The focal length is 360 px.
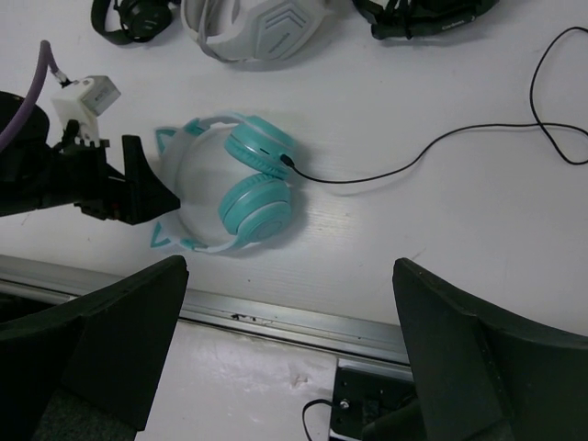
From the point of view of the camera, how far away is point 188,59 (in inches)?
20.80

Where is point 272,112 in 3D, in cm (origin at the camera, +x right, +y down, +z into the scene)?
(-3.9, -13.9, 47.7)

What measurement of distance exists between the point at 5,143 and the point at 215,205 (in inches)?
9.41

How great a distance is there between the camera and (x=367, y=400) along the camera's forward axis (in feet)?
1.291

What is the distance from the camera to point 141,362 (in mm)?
108

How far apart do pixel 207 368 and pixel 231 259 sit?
0.140m

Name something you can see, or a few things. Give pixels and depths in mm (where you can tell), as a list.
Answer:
- headphones (253, 179): 396 mm
- cable (532, 93)

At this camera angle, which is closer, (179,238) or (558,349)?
(558,349)

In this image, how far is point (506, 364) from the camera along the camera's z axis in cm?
6.6

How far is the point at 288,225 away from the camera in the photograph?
451mm

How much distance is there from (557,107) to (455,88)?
106mm

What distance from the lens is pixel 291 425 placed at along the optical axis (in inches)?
16.32

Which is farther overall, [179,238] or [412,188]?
[179,238]

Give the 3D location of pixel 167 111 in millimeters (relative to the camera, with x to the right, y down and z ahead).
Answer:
(-198, -156, 527)

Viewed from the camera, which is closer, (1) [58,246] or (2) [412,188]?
(2) [412,188]

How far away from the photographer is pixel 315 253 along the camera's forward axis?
17.24 inches

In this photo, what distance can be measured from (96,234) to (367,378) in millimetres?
436

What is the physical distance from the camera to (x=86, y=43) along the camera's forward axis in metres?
0.593
